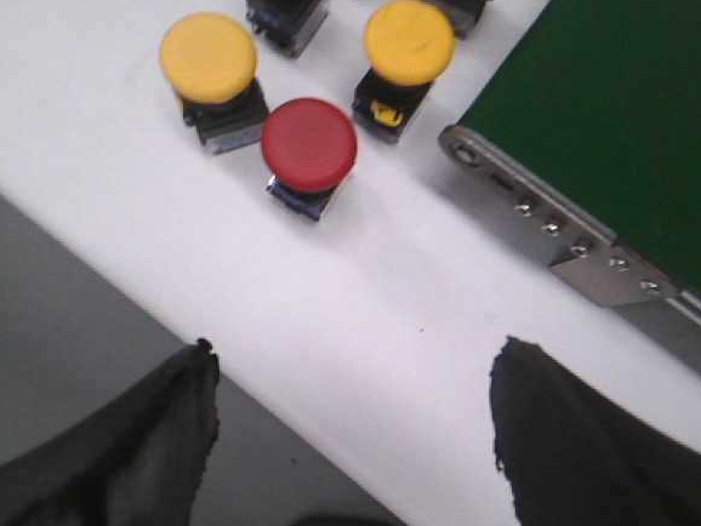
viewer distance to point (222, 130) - 0.280 m
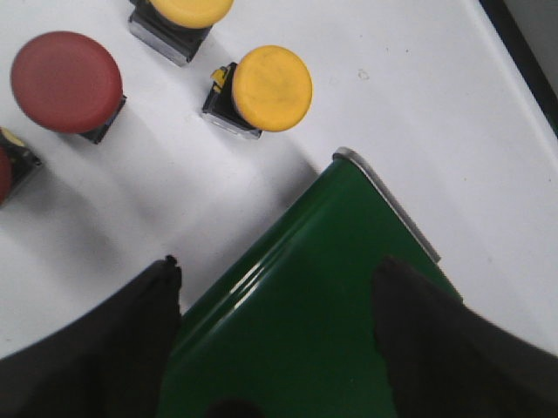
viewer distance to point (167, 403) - 0.186 m
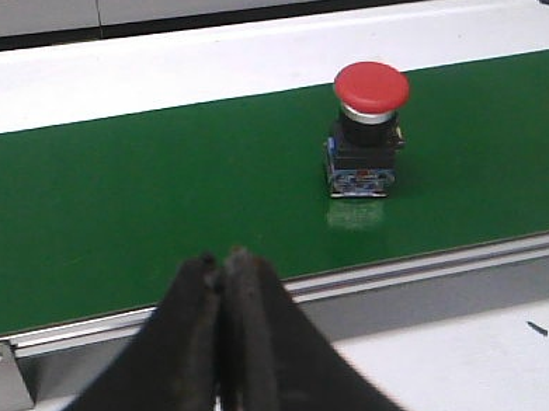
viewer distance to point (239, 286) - 0.101 m
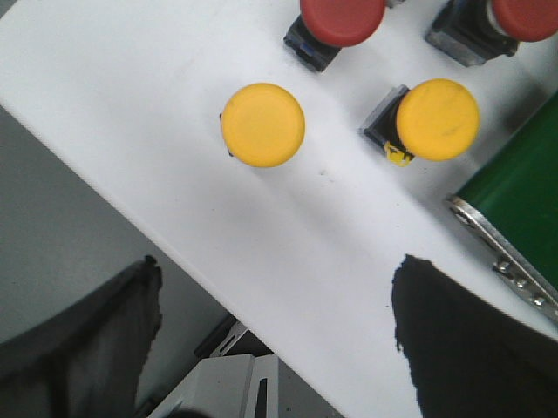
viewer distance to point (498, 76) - 0.267 m
